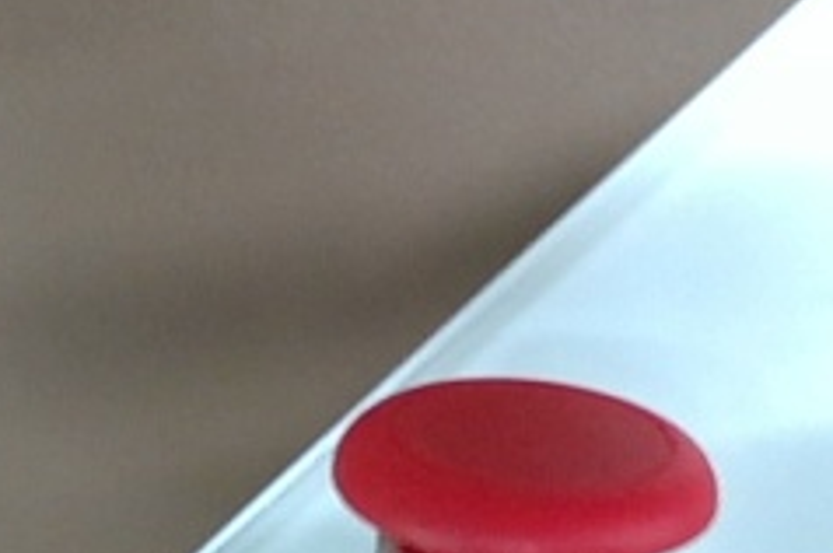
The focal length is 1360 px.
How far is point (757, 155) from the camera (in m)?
0.248
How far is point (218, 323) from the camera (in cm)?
37.9
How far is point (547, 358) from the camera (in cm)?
25.1
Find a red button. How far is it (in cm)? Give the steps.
Pixel: (523, 491)
Endpoints: (344, 495), (715, 495)
Apparent size = 715 - 344 = 371 px
Real size ≈ 3.9 cm
Depth = focal length * real size / apparent size = 1360 * 3.9 / 371 = 14.3 cm
